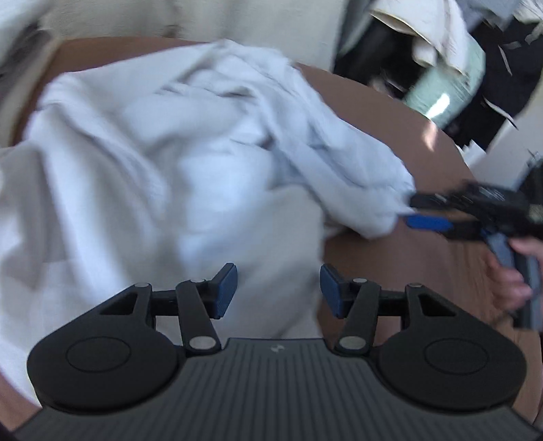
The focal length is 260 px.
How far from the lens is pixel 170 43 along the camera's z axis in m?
0.322

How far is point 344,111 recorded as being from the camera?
0.390 meters

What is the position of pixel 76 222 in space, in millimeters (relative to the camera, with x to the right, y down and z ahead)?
(-127, 1, 130)

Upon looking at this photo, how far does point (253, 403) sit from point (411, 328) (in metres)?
0.050

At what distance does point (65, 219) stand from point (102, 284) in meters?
0.055

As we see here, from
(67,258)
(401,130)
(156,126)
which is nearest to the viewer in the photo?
(67,258)

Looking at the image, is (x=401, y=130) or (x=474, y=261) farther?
(x=401, y=130)

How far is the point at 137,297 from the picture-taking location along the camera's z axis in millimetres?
84

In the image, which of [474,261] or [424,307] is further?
[474,261]

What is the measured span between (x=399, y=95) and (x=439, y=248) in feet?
3.135

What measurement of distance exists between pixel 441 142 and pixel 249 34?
60.8cm

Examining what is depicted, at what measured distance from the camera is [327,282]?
124 millimetres

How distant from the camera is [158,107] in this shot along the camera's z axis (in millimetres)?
216

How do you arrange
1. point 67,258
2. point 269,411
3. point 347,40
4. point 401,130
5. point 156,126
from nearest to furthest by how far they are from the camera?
point 269,411
point 67,258
point 156,126
point 401,130
point 347,40

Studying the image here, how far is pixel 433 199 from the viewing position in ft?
0.874

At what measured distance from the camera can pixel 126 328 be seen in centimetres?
6.3

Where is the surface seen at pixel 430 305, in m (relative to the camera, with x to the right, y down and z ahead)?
(0.060, 0.032, 0.079)

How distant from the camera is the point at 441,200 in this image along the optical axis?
25.7 centimetres

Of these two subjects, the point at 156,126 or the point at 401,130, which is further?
the point at 401,130

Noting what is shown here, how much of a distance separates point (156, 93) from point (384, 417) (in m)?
0.305

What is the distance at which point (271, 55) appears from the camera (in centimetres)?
33.2

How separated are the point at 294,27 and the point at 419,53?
478 mm

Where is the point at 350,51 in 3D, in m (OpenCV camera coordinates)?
(0.285, -0.619, 0.753)
